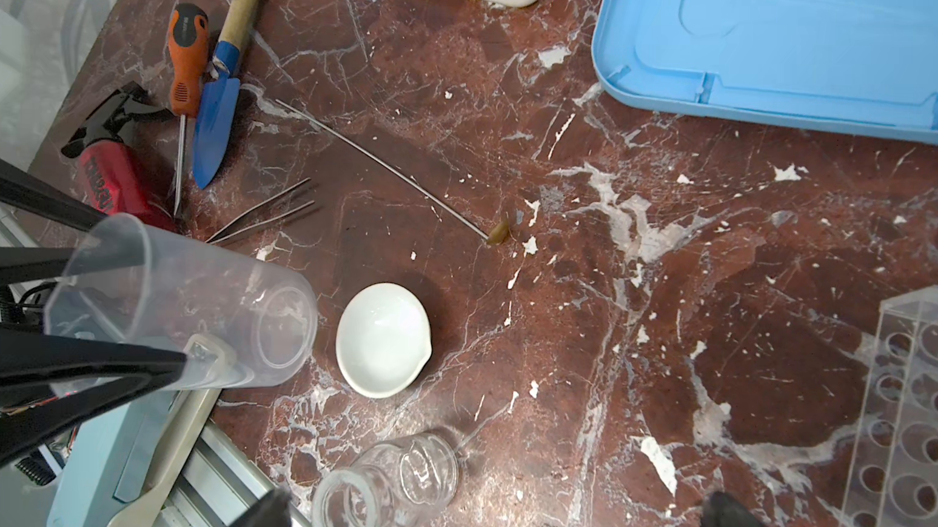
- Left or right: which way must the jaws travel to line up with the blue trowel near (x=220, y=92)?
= left
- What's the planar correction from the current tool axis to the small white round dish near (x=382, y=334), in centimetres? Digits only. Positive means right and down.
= (-6.8, 6.5)
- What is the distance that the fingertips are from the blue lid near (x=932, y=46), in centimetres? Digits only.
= 29.0
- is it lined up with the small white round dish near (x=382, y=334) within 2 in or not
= nope
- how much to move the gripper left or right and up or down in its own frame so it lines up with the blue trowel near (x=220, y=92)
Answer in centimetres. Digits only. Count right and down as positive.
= (-23.9, -6.0)
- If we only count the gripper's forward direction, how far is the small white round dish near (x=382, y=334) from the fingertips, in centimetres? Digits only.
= 16.2
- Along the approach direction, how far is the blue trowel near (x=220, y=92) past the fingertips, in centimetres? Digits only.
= 34.1
